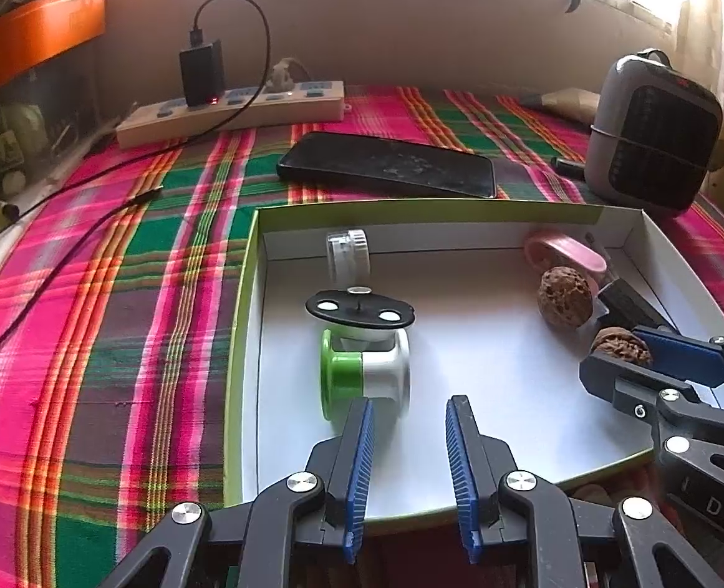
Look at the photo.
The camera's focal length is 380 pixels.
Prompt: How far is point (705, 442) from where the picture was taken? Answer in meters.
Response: 0.076m.

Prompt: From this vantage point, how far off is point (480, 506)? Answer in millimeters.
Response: 69mm.

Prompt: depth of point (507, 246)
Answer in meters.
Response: 0.219m.

